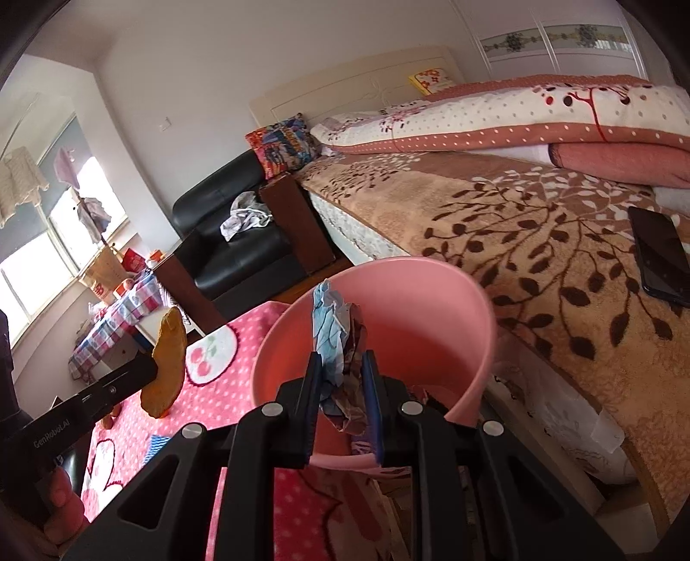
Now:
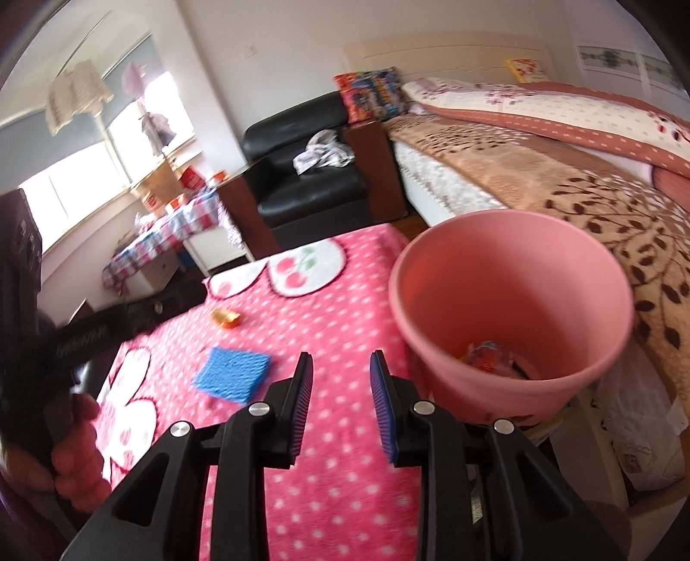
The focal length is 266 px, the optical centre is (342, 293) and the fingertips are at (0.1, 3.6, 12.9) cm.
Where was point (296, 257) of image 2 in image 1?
[203, 347]
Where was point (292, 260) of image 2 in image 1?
[201, 350]
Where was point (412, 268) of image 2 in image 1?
[275, 351]
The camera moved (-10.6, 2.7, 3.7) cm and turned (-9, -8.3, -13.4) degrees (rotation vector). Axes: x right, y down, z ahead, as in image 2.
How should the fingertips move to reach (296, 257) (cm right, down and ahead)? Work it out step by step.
Same point in image 1: (203, 347)
Lens distortion: too large to triangulate
Estimated depth ≈ 37.2 cm
Right of the camera ≈ -6.6 cm
Down from the camera ≈ -5.0 cm
From the fingertips = (right, down, depth) − fingertips = (-6.6, -5.0, 37.2) − (0.1, 3.6, 12.9) = (-6.7, -8.6, 24.3) cm
If I closed now, would that point be between the fingertips? no
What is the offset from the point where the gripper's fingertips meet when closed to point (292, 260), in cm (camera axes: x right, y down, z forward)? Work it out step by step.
Same point in image 1: (201, 350)
Lens distortion: too large to triangulate
Estimated depth ≈ 37.2 cm
Right of the camera = (x − centre x) × depth / focal length = (292 − 342) × 37.2 / 266 = -7.0 cm
Down from the camera = (y − centre y) × depth / focal length = (260 − 293) × 37.2 / 266 = -4.6 cm
From the fingertips = (right, down, depth) − fingertips = (-7.0, -4.6, 37.2) − (0.1, 3.6, 12.9) = (-7.1, -8.2, 24.3) cm
If I closed now, would that point be between the fingertips? no
